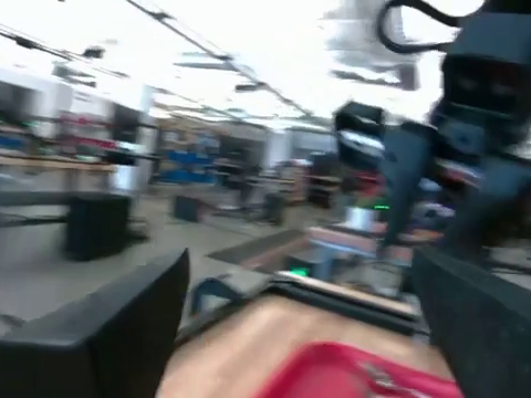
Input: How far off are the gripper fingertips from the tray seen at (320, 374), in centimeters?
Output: 42.7 cm
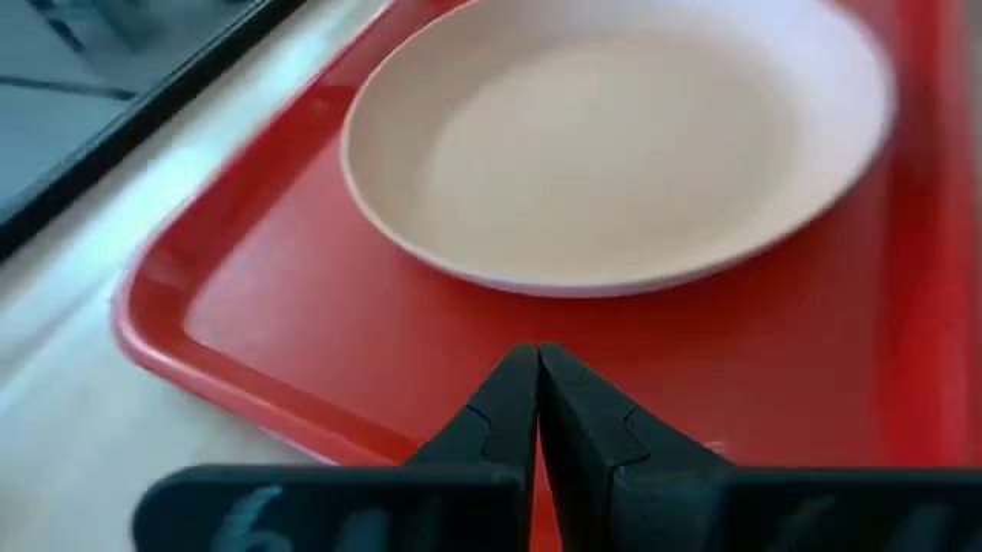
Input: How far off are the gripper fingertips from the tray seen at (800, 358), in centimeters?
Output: 11.7 cm
